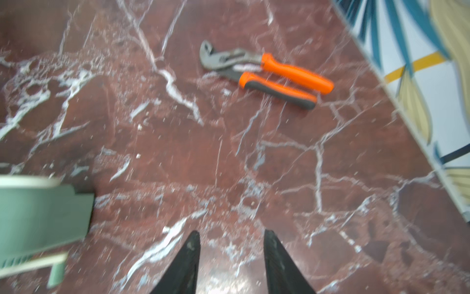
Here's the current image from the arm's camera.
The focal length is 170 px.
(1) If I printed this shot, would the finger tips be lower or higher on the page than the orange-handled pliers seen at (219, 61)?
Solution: Lower.
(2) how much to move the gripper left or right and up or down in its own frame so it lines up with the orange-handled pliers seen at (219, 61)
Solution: 0.020 meters left, 0.081 meters up.
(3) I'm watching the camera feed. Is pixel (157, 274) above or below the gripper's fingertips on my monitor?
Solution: Below.
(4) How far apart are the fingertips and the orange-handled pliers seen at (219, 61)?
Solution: Roughly 0.227 meters.
